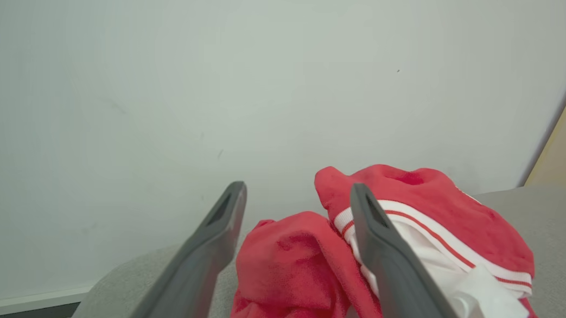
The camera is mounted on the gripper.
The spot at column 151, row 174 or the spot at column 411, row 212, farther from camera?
The spot at column 151, row 174.
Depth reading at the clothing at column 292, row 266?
145 mm.
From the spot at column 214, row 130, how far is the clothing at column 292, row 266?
381 mm.
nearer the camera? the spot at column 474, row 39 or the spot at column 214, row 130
The spot at column 214, row 130.
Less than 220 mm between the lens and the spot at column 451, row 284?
Yes.
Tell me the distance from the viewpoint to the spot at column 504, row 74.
656 mm.
